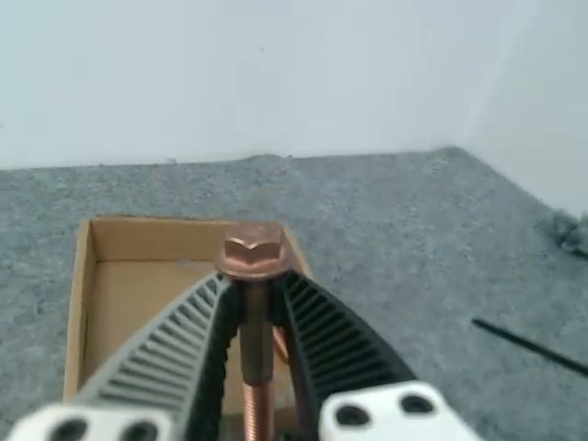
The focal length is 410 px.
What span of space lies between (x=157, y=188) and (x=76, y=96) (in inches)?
4.57

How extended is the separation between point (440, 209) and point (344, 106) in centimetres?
18.9

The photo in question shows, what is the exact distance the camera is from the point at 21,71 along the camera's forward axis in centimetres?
37.3

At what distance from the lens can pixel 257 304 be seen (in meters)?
0.118

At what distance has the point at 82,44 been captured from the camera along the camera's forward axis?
383mm

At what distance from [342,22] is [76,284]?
40.2 cm

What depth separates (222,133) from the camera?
1.651 feet

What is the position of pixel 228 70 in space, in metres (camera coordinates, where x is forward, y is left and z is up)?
(0.458, 0.071, 0.171)

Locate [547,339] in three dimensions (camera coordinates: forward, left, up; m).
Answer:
(0.403, -0.247, -0.111)

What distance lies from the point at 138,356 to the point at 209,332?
16 millimetres

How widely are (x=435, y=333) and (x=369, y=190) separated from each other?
9.06 inches

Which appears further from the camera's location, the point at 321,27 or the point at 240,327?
the point at 321,27

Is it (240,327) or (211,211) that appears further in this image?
(211,211)

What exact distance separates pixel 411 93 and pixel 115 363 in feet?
1.992

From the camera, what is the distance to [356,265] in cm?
42.5

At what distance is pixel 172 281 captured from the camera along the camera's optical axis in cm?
34.4

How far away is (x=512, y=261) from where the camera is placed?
1.620 feet

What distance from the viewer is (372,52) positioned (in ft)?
1.747

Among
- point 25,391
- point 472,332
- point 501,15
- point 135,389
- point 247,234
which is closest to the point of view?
point 135,389

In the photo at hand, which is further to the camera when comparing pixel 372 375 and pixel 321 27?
pixel 321 27

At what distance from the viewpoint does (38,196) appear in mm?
397

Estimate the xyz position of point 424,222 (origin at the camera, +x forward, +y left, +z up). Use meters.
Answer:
(0.518, -0.164, 0.003)

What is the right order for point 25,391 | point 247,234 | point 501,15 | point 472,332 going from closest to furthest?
point 247,234
point 25,391
point 472,332
point 501,15
